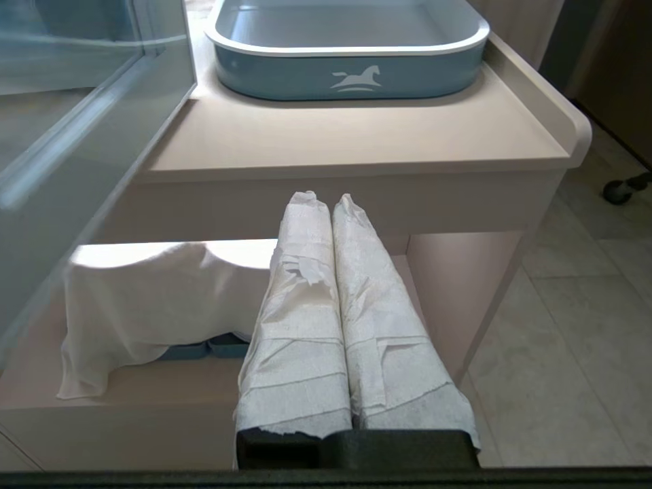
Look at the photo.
What's the depth of the spot seen at (350, 75) in this frame in millimetres? ~498 millimeters
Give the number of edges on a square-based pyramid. Eight edges
Is it the case that the desk seen at (357, 142) is closer to the camera than the surface at (596, 204)? Yes
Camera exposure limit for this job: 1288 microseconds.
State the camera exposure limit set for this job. The camera exposure limit is 1288 microseconds.
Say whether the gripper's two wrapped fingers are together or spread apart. The two wrapped fingers are close together.
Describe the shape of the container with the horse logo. It is a rectangle with rounded corners.
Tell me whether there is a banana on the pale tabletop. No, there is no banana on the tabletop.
